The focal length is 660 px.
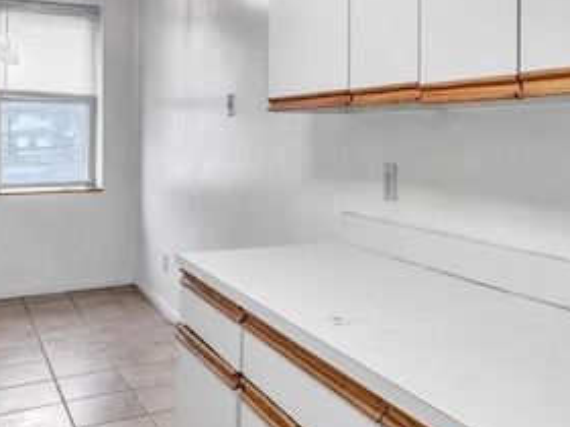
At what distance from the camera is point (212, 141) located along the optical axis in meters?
3.88

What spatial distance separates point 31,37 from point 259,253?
149 inches

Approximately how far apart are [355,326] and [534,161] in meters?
0.66

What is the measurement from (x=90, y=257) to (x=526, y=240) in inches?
173

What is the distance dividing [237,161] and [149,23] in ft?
6.81

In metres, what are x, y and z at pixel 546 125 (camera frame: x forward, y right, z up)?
(1.61, 0.67, 0.23)

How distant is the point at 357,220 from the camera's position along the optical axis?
240 cm

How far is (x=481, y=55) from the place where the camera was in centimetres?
140

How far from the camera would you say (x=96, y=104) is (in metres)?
5.42

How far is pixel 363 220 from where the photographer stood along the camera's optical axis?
2367 millimetres

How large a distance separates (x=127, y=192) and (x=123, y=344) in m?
1.68

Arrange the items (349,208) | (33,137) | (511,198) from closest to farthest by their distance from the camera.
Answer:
1. (511,198)
2. (349,208)
3. (33,137)

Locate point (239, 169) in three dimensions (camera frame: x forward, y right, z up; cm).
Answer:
(353, -24, 24)

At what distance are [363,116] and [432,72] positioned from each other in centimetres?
84

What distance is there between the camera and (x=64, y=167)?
17.8 feet

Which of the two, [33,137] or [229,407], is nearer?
[229,407]

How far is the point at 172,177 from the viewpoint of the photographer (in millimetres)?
4613

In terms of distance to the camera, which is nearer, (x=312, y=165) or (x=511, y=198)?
(x=511, y=198)

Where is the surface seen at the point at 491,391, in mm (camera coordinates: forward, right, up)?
(1060, 333, -282)

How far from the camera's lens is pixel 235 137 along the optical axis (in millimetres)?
3572

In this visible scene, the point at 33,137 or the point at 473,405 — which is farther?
the point at 33,137

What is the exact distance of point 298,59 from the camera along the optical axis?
7.12 feet

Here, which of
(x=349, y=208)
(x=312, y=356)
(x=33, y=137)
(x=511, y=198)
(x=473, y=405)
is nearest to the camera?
(x=473, y=405)
